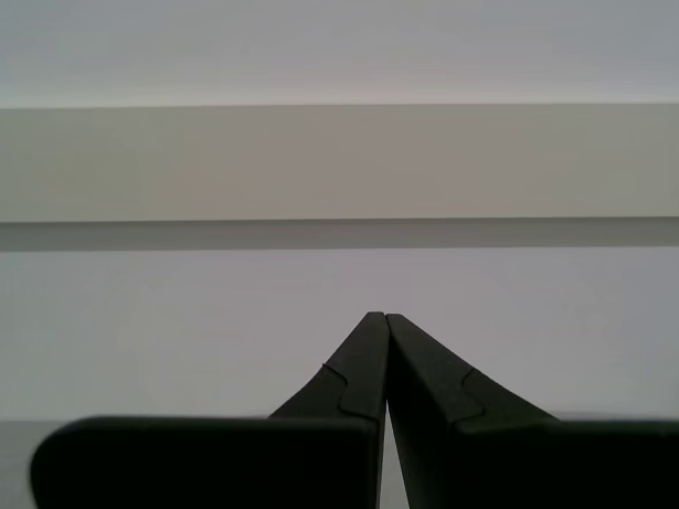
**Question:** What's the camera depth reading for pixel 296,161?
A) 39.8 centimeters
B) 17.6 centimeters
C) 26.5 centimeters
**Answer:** A)

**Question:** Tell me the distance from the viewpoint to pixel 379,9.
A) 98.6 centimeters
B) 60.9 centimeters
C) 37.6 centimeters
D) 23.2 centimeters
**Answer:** C)

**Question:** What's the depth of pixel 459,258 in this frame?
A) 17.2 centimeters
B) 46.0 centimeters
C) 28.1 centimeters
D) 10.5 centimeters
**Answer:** B)

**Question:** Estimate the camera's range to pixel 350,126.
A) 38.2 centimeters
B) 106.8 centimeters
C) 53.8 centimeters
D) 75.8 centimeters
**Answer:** A)

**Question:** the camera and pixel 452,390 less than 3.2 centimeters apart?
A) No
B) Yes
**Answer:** A)

